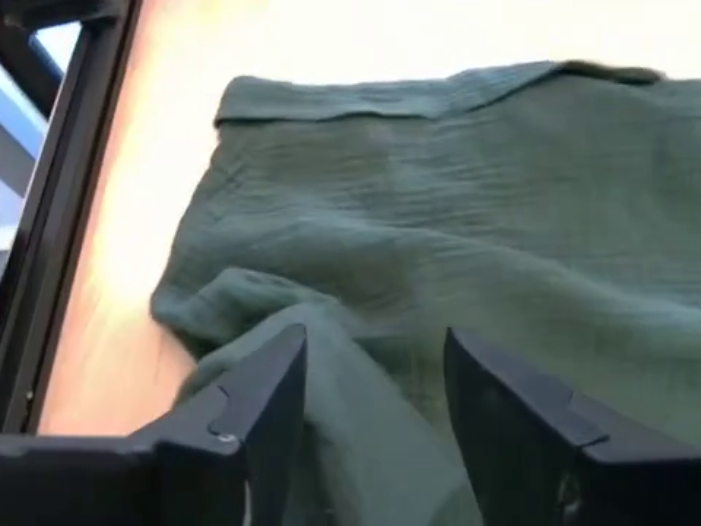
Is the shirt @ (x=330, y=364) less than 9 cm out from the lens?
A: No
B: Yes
A: No
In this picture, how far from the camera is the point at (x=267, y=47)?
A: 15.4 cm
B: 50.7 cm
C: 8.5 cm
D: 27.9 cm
D: 27.9 cm
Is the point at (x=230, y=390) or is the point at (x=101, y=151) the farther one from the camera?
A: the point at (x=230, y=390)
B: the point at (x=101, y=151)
B: the point at (x=101, y=151)
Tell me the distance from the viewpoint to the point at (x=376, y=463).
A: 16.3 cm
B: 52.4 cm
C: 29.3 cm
A: 16.3 cm
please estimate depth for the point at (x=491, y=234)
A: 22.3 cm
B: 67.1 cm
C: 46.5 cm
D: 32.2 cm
A: 22.3 cm
